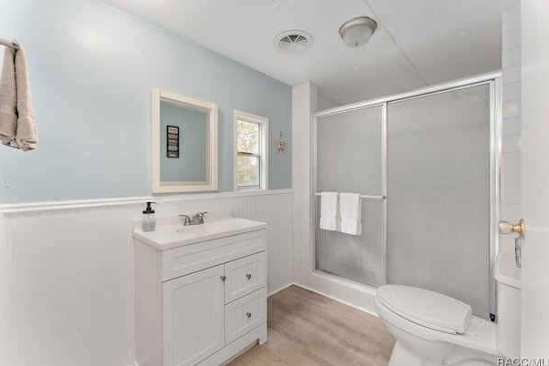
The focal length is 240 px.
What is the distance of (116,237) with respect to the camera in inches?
56.6

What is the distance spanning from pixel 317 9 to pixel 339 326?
2301 millimetres

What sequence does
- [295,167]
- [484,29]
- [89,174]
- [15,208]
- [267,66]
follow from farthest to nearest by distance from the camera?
[295,167], [267,66], [484,29], [89,174], [15,208]

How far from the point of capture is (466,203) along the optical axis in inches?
66.3

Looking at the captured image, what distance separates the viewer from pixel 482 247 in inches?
63.8

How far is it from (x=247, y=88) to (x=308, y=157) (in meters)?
0.95

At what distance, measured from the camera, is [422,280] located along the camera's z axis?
189 centimetres

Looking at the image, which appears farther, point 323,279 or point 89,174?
point 323,279

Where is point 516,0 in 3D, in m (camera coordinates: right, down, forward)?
(1.39, -1.05, 1.35)

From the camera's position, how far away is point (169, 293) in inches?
49.5

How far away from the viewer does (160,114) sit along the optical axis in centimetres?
163

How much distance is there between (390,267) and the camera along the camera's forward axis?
2060 millimetres

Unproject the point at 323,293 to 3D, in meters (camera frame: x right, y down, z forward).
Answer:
(0.50, 1.13, 2.44)

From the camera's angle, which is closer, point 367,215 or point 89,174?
point 89,174

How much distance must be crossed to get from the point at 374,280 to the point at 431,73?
6.90 feet

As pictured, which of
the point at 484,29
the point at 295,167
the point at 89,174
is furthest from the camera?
the point at 295,167

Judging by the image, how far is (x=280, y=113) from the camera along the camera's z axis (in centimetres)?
254

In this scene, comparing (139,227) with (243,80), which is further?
(243,80)

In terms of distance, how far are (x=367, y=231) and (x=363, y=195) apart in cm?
34

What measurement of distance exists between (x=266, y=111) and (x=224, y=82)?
1.73ft

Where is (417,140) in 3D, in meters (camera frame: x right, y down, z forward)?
(1.15, -0.34, 1.89)

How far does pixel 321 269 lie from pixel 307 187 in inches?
36.0

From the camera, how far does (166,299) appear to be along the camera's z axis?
4.10 ft
